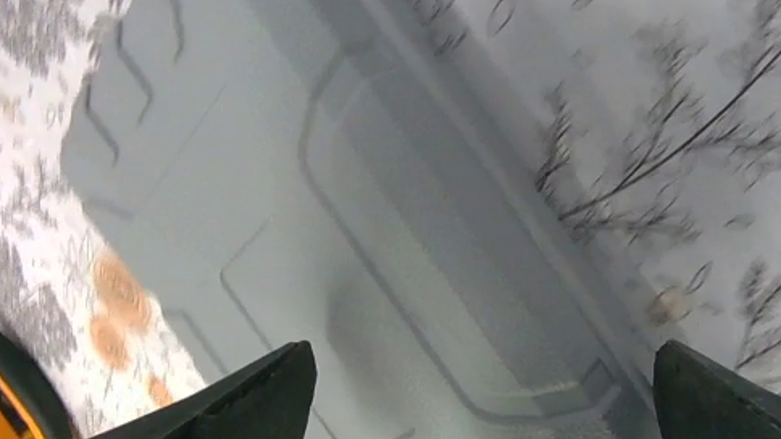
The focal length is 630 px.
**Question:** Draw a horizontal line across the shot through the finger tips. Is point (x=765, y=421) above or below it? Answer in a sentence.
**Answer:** In the shot, point (x=765, y=421) is below the finger tips.

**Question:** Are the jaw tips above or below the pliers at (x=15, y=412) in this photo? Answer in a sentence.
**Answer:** The jaw tips appear above the pliers at (x=15, y=412) in the photo.

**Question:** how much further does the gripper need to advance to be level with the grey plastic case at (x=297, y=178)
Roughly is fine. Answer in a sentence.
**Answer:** In the gripper's forward direction, the gap from the tips to the grey plastic case at (x=297, y=178) measures 3 cm.

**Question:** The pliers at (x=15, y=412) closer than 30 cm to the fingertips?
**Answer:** No

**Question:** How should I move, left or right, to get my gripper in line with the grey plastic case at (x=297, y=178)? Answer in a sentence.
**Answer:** The grey plastic case at (x=297, y=178) lies to the gripper's left.

